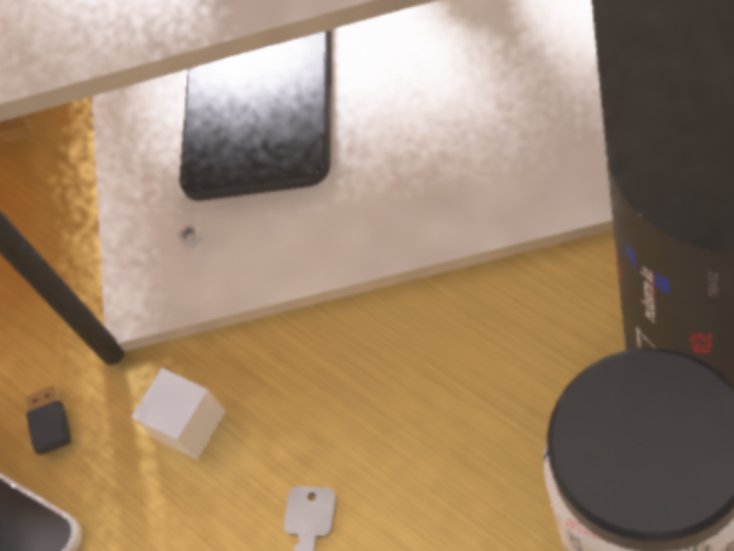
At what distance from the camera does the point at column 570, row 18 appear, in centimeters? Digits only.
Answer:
61.9
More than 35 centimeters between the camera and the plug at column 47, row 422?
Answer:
Yes
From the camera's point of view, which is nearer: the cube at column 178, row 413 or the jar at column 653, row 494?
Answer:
jar
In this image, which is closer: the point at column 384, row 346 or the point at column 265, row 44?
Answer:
point at column 265, row 44
